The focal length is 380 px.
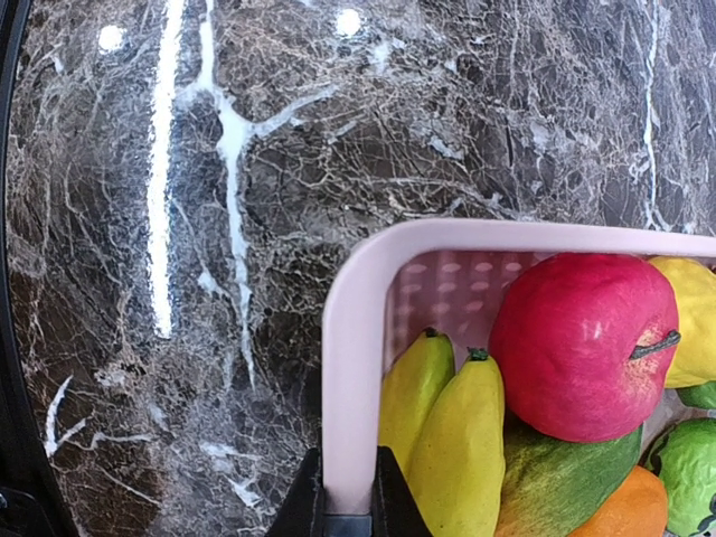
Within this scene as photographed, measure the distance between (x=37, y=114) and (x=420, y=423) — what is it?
0.647ft

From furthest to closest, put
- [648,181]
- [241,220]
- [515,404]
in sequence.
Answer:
[648,181] > [241,220] > [515,404]

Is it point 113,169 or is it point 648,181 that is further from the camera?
point 648,181

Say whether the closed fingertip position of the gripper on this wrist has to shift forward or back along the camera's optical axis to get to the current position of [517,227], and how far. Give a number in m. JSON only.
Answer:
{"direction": "back", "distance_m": 0.018}

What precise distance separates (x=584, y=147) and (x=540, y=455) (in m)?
0.143

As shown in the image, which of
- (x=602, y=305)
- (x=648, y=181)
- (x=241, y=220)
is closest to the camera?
(x=602, y=305)

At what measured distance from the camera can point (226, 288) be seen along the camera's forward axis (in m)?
0.144

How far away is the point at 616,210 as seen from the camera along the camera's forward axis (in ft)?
0.541

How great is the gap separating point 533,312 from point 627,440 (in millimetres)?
87

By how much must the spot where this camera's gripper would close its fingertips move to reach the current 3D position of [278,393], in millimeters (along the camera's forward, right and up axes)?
(59, -29, 0)

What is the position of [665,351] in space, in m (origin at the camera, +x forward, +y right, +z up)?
(0.101, 0.112, -0.029)

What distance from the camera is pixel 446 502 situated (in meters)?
0.098

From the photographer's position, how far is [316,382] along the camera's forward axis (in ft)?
0.508

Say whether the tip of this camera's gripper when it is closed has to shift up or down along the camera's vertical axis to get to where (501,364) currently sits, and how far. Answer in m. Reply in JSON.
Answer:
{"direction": "up", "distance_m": 0.020}

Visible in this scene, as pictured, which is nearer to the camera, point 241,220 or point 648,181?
point 241,220

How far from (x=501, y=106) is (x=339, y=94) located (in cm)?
7.1

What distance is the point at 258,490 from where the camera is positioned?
6.26 inches

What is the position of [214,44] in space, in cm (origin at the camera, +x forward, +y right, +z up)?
(12.9, -5.3, 9.0)

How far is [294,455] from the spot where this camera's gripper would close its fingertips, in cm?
7.6

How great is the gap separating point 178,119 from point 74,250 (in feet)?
0.228

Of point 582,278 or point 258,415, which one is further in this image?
point 258,415

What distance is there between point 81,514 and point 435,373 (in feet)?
0.683

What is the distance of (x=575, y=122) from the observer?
0.155 m

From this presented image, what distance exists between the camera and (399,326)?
0.146 m

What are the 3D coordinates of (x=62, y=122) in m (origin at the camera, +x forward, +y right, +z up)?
(0.123, -0.121, 0.062)

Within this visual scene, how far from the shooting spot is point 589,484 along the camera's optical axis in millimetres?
122

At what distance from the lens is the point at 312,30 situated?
13.3 cm
